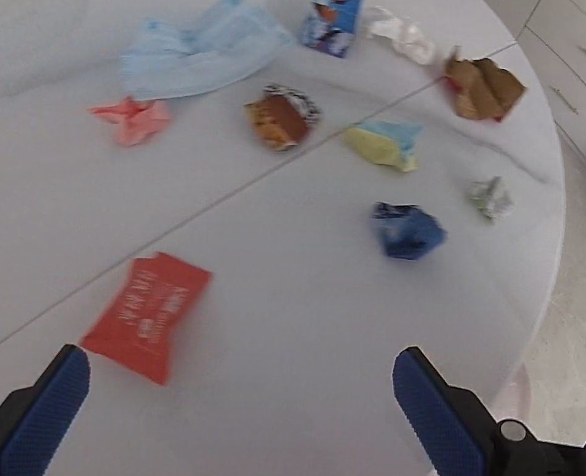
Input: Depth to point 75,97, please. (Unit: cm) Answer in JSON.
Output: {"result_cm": 28.4}
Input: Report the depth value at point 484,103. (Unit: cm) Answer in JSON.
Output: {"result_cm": 33.9}
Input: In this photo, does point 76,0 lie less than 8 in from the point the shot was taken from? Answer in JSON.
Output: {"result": false}
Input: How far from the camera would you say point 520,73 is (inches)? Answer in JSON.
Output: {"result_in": 16.5}
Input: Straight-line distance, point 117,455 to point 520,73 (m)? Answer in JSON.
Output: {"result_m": 0.606}
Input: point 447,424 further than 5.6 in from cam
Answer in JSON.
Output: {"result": false}
